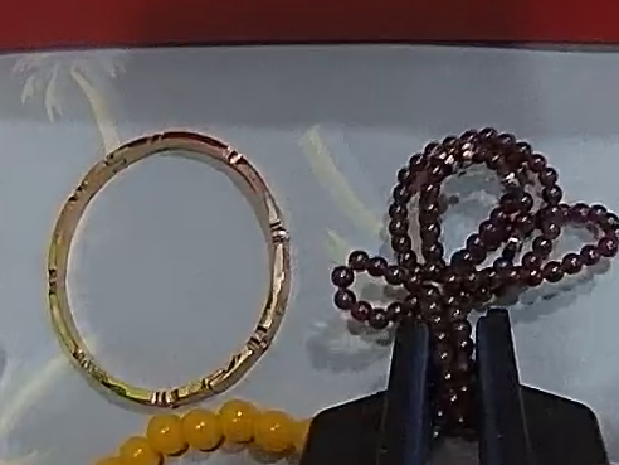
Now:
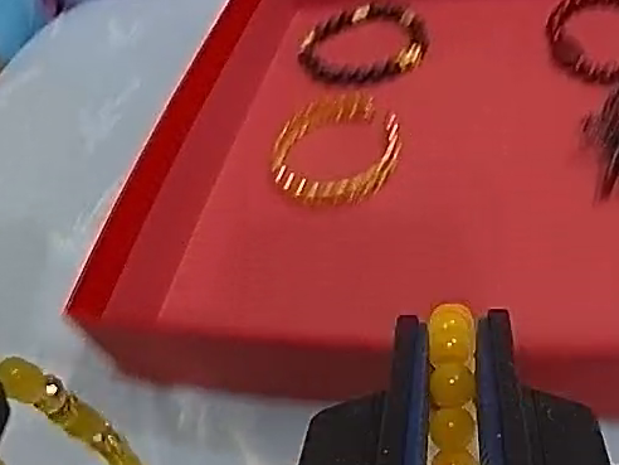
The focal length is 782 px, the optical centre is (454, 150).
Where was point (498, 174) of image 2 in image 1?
out of view
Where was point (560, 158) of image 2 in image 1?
out of view
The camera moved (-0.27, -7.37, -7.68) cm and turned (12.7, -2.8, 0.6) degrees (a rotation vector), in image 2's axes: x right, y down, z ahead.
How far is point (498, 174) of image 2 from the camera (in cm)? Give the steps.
In image 1: out of view, so can't triangulate
Estimated depth ~ 32.2 cm
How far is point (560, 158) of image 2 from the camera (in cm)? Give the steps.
In image 1: out of view, so can't triangulate
Estimated depth ~ 32.2 cm
